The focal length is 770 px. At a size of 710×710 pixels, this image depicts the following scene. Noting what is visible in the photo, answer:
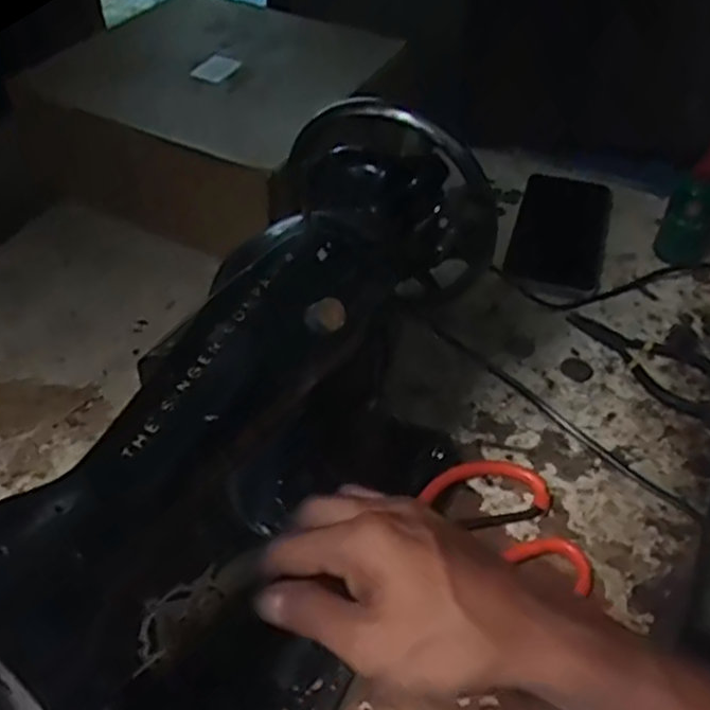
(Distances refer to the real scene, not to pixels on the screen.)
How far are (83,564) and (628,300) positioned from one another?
1.487ft

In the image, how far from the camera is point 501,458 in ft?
1.672

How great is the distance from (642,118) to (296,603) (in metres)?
0.589

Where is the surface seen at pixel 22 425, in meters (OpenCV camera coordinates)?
(-0.221, 0.047, 0.514)

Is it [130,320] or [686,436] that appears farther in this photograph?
[130,320]

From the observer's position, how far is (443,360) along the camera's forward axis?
0.556m

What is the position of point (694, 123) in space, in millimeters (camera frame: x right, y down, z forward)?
(276, -188, 626)

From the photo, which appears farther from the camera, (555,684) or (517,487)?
(517,487)

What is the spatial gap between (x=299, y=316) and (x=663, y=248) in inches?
17.04

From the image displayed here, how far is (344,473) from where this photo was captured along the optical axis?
43.2 centimetres

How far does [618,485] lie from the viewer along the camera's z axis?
495 mm

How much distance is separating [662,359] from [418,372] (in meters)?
0.186

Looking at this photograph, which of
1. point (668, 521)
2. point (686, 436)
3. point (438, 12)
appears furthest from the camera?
point (438, 12)

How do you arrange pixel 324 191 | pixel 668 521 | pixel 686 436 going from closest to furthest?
1. pixel 324 191
2. pixel 668 521
3. pixel 686 436

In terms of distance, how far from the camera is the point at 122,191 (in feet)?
2.103

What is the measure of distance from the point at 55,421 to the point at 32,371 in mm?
56

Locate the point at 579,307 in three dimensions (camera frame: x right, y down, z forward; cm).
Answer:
(17.9, -3.8, 61.6)

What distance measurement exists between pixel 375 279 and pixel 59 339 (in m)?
0.304

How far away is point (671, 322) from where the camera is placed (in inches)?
23.74

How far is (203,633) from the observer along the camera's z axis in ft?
1.370

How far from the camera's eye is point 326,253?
36.3 cm

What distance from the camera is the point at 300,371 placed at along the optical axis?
342 mm

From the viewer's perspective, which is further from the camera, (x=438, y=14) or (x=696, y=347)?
(x=438, y=14)
